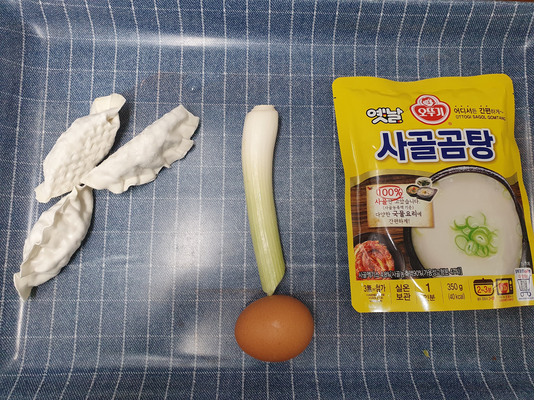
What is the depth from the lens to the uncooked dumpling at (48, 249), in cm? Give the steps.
Opposite edges: (90, 187), (19, 293)
Actual size across the line of sight ≈ 9.3 cm
Size in the image = √((90 - 19)² + (293 - 187)²) = 128 px
Focal length ≈ 400 px
Depth = focal length · actual size / size in the image = 400 · 9.3 / 128 = 29.1 cm
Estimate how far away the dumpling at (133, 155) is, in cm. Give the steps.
Opposite edges: (103, 189), (198, 116)
Actual size across the line of sight ≈ 9.0 cm
Size in the image = √((198 - 103)² + (189 - 116)²) = 120 px
Depth = focal length · actual size / size in the image = 400 · 9.0 / 120 = 30.0 cm
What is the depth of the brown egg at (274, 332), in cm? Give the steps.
Opposite edges: (234, 328), (314, 328)
Actual size across the line of sight ≈ 5.6 cm
Size in the image = 314 - 234 = 80 px
Depth = focal length · actual size / size in the image = 400 · 5.6 / 80 = 28.0 cm
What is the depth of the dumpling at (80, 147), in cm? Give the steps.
Opposite edges: (125, 99), (36, 196)
Actual size across the line of sight ≈ 9.9 cm
Size in the image = √((125 - 36)² + (196 - 99)²) = 132 px
Depth = focal length · actual size / size in the image = 400 · 9.9 / 132 = 30.0 cm
